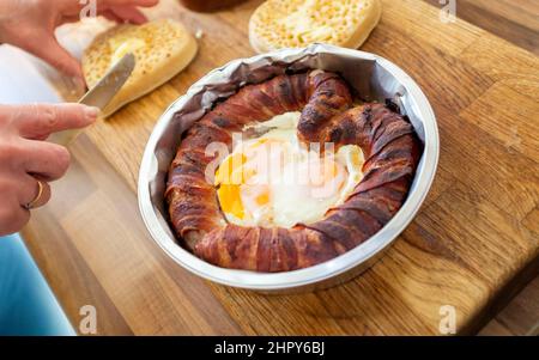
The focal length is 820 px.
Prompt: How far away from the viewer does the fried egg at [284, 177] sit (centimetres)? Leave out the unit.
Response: 57.3

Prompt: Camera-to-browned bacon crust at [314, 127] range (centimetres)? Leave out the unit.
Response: 58.1

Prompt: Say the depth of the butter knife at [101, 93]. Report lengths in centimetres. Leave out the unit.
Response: 65.5

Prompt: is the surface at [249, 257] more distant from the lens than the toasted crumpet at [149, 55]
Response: no

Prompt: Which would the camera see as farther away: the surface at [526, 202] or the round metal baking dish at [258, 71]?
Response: round metal baking dish at [258, 71]

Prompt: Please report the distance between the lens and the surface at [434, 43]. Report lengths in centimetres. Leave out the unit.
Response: 65.3

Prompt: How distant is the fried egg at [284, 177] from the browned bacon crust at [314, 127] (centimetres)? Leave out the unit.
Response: 4.2

